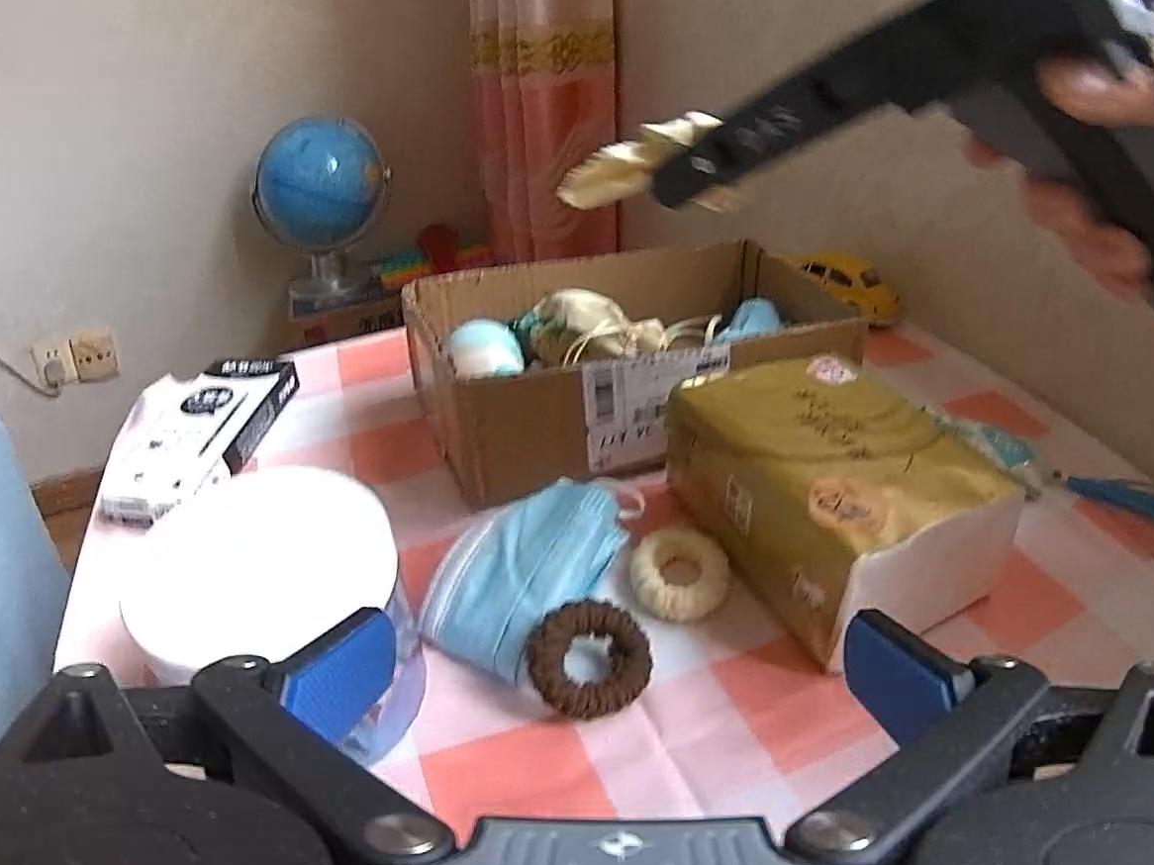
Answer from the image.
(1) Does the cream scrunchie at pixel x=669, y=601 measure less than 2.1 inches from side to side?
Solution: yep
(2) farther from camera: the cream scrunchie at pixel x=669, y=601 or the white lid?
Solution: the cream scrunchie
